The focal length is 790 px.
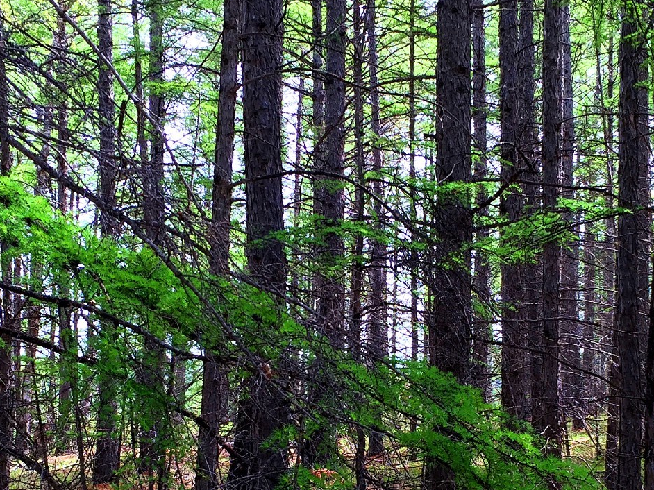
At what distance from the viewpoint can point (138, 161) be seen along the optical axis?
2.90 meters

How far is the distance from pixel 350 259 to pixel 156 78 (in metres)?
10.1

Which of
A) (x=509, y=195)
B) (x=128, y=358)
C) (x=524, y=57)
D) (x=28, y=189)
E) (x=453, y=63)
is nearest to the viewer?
(x=128, y=358)

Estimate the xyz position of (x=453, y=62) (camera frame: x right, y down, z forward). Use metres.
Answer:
(1.32, -1.85, 8.50)

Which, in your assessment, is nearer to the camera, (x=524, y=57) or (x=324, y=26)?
(x=524, y=57)

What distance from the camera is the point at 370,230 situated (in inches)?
222

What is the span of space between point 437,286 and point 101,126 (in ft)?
14.1

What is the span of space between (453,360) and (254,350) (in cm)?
457

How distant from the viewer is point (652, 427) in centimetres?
634

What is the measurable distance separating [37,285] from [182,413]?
1067mm

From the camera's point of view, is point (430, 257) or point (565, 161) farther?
point (565, 161)

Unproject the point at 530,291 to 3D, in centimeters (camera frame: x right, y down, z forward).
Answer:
(325, 75, 1256)

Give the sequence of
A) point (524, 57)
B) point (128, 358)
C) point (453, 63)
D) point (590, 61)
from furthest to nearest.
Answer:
point (590, 61) → point (524, 57) → point (453, 63) → point (128, 358)

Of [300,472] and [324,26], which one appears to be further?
[324,26]

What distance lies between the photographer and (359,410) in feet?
10.8

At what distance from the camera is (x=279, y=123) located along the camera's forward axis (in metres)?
8.36

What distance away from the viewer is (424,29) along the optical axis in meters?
15.4

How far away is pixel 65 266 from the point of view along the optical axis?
3.31 meters

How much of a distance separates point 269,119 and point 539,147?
287 inches

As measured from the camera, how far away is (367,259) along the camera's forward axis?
6348mm

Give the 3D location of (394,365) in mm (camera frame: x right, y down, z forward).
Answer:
(323, 576, 3715)

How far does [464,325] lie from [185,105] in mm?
11404

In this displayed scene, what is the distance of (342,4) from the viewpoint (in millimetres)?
15271
